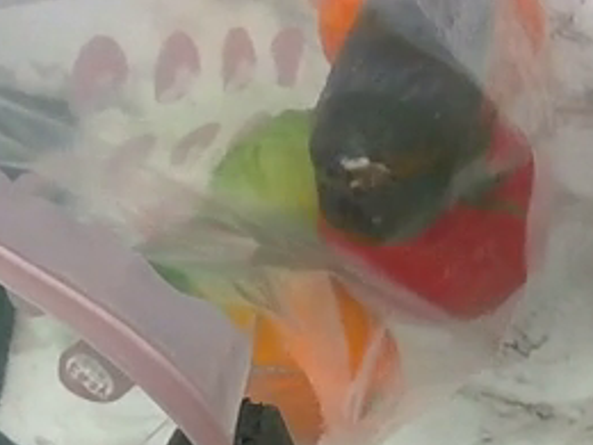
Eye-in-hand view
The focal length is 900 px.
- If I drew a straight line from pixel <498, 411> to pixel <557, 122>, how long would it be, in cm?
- About 12 cm, straight-line.
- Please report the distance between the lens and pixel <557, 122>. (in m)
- 0.38 m.
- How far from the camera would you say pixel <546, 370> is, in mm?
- I'd say 371 mm.
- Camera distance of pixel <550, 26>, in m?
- 0.38 m or so.
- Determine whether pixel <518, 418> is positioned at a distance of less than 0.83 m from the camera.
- yes
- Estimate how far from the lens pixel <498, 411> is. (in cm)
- Looks like 38 cm.
